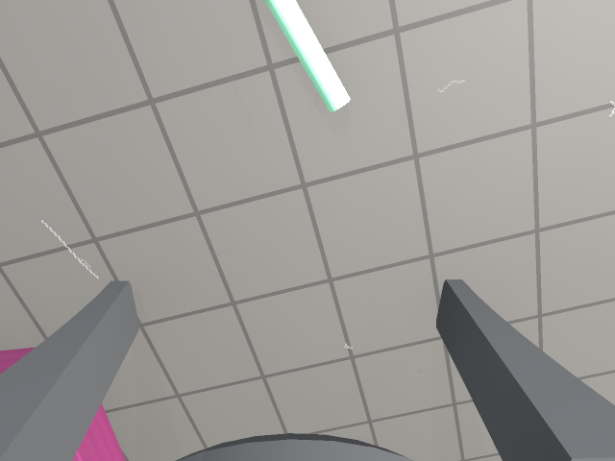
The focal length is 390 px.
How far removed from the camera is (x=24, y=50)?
9.3cm

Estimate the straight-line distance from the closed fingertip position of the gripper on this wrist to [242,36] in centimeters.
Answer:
7.4

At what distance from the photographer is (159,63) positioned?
3.75 inches

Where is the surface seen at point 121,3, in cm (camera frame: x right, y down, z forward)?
(-4.3, -5.2, 9.0)

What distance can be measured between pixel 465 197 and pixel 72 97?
106 mm

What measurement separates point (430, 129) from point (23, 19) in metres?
0.101

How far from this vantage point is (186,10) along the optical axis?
0.298ft

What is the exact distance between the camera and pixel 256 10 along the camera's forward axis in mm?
91

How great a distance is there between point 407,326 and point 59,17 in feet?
0.413

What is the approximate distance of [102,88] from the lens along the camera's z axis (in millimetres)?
97

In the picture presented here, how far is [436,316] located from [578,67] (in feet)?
0.257

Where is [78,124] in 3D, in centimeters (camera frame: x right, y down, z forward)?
(-5.8, -2.7, 10.0)

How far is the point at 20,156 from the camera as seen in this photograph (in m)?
0.103

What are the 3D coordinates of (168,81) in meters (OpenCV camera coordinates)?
(-0.034, -0.037, 0.097)

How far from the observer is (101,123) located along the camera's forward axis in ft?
0.329

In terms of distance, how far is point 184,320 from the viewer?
0.125 m

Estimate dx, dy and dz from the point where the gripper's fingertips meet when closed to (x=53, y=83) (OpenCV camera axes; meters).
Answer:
(-0.057, -0.058, -0.024)

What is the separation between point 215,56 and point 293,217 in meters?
0.046

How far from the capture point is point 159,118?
3.95 inches
